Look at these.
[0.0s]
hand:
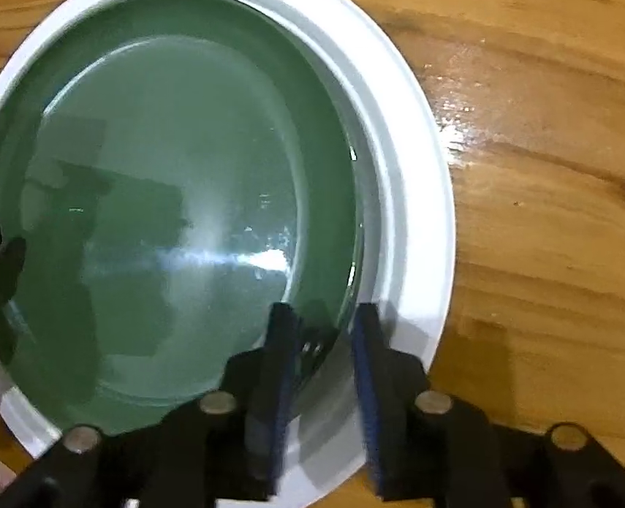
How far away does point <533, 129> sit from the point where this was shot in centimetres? approx. 13.3 centimetres
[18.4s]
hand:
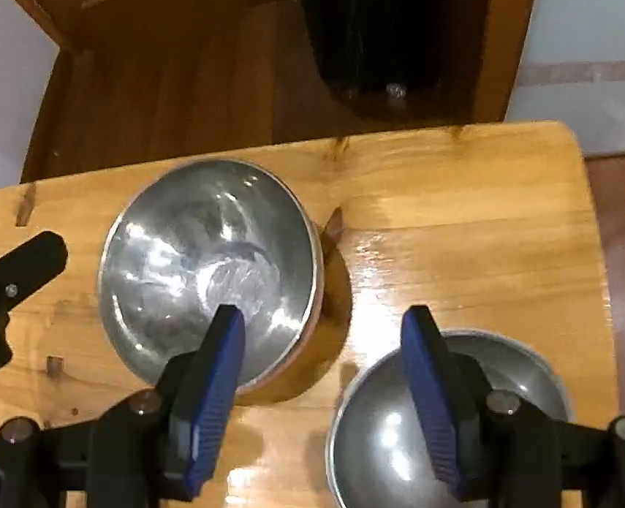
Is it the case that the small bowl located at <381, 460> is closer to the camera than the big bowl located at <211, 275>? yes
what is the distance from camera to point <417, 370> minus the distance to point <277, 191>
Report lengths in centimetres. approx. -10.2 centimetres
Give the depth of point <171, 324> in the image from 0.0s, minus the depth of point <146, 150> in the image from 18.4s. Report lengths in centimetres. -99.3 centimetres
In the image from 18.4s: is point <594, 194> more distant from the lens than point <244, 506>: yes
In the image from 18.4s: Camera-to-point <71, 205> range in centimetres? approx. 32.2 centimetres
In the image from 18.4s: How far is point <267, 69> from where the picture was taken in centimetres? approx. 111.8 centimetres
